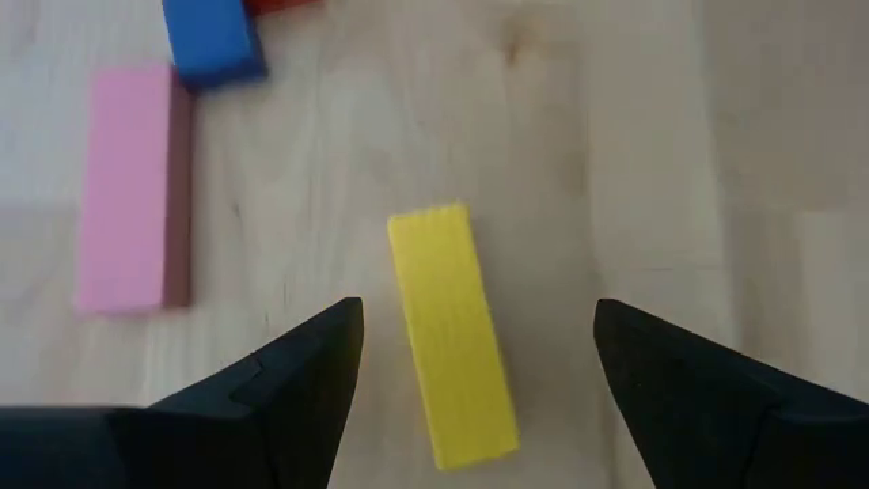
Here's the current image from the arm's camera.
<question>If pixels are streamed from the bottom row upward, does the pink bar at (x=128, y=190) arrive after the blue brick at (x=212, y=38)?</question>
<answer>no</answer>
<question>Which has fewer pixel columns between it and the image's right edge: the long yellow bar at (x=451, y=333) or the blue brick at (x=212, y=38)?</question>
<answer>the long yellow bar</answer>
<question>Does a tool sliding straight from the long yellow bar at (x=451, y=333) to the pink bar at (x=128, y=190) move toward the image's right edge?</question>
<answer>no</answer>
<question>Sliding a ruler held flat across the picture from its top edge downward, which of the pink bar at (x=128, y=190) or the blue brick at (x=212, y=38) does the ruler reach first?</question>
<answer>the blue brick</answer>
